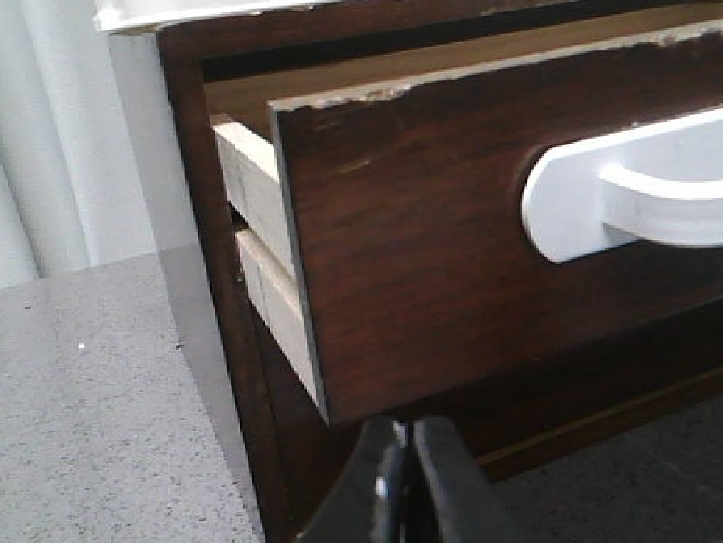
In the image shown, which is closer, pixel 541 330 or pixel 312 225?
pixel 312 225

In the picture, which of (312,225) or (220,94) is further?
(220,94)

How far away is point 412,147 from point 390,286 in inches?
1.28

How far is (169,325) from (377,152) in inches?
17.75

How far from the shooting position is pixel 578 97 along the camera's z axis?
0.592ft

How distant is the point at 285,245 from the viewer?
0.186m

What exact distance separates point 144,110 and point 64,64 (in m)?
0.433

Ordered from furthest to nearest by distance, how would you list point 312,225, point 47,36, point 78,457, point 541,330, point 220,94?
1. point 47,36
2. point 78,457
3. point 220,94
4. point 541,330
5. point 312,225

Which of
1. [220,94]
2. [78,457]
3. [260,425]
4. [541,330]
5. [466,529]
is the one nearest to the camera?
[466,529]

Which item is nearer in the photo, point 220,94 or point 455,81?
point 455,81

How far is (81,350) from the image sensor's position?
56.9 cm

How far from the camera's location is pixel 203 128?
25.0 centimetres

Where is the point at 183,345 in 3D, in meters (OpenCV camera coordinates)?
(-0.118, 0.049, 0.522)

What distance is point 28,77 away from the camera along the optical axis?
27.84 inches

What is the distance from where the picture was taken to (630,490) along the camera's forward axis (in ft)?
1.056

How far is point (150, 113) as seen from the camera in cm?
30.7

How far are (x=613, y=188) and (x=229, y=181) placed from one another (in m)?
0.121

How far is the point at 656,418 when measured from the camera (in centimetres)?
36.0

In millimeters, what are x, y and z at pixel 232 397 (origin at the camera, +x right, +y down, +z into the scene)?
(-47, 46, 286)

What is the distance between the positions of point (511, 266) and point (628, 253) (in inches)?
1.40

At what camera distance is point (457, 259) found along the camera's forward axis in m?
0.182

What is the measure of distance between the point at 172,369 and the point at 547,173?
1.257 ft

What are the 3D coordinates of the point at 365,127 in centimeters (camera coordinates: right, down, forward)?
(0.1, -3.1, 16.4)
